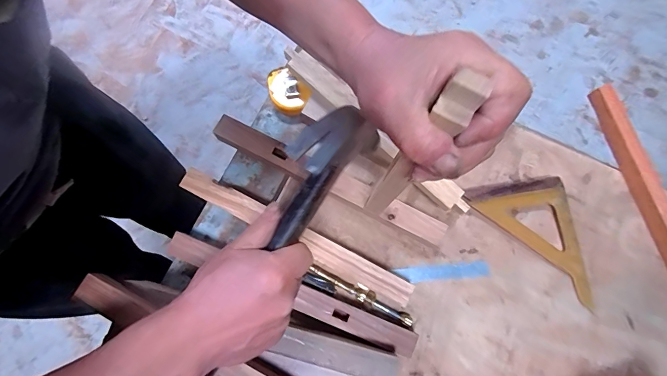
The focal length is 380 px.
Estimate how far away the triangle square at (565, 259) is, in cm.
50.7
